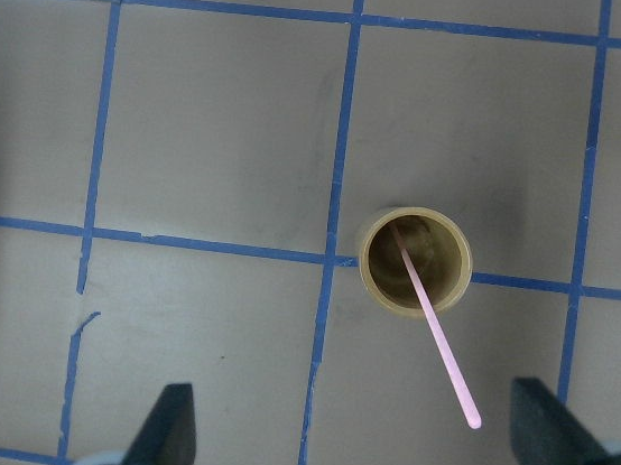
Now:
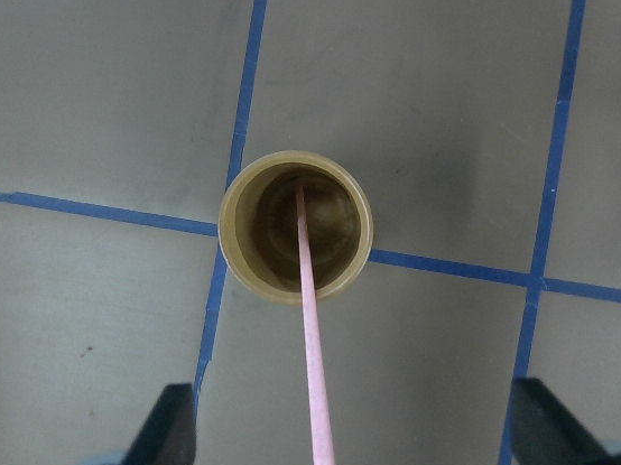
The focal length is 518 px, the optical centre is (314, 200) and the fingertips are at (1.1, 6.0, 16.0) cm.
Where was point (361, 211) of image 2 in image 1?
[461, 245]
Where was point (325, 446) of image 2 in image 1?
[474, 410]
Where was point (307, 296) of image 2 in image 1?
[430, 312]
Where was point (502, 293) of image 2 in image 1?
[550, 299]
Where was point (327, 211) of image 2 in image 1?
[413, 242]
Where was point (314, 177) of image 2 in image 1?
[403, 216]
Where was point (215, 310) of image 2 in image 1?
[323, 322]
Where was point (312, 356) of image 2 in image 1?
[447, 354]
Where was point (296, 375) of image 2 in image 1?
[391, 371]
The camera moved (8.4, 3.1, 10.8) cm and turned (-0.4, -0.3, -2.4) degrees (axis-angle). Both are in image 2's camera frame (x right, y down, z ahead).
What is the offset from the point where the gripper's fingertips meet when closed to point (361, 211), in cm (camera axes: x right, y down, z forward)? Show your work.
In image 1: (461, 245)
Lens distortion: small
Corrected for the turn = (461, 245) rotated by (0.4, 0.3, 2.4) degrees = (462, 248)
Disparity in x = 462 - 361 = 101 px
Pixels from centre = 462 - 314 = 148 px
Depth = (focal length * move right - pixels from centre * move ahead) / disparity = (518 * 8.4 - 148 * 10.8) / 101 = (4351.2 - 1598.4) / 101 = 2752.8 / 101 = 27.3 cm
Right of the camera = (x - centre x) * depth / focal length = (361 - 314) * 27.3 / 518 = 2.5 cm
Down from the camera = (y - centre y) * depth / focal length = (211 - 200) * 27.3 / 518 = 0.6 cm
From the fingertips = (right, down, depth) - fingertips = (2.5, 0.6, 27.3) - (1.1, 6.0, 16.0) = (1.4, -5.4, 11.3) cm
Would the fingertips close on that exact spot? no
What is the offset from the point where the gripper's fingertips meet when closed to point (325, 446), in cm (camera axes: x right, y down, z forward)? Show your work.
In image 1: (474, 410)
Lens distortion: small
Corrected for the turn = (474, 410) rotated by (0.4, 0.3, 2.4) degrees = (468, 413)
Disparity in x = 468 - 325 = 143 px
Pixels from centre = 468 - 314 = 154 px
Depth = (focal length * move right - pixels from centre * move ahead) / disparity = (518 * 8.4 - 154 * 10.8) / 143 = (4351.2 - 1663.2) / 143 = 2688 / 143 = 18.8 cm
Right of the camera = (x - centre x) * depth / focal length = (325 - 314) * 18.8 / 518 = 0.4 cm
Down from the camera = (y - centre y) * depth / focal length = (446 - 200) * 18.8 / 518 = 8.9 cm
From the fingertips = (right, down, depth) - fingertips = (0.4, 8.9, 18.8) - (1.1, 6.0, 16.0) = (-0.7, 2.9, 2.8) cm
Would the fingertips close on that exact spot? no
